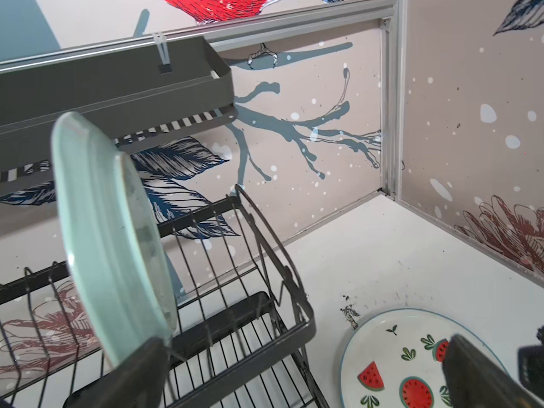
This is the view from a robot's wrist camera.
Vertically in the frame, which direction is the pale mint plate at (121,273) from the dish rack at (230,385): down or up? Answer in JSON.
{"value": "up"}
In the camera view, which way is the dish rack at (230,385) from the pale mint plate at (121,273): left or right? Answer in JSON.
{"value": "right"}
Would moving the gripper ahead by 78 mm carry its fingertips past the dish rack at (230,385)? Answer in JSON.
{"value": true}
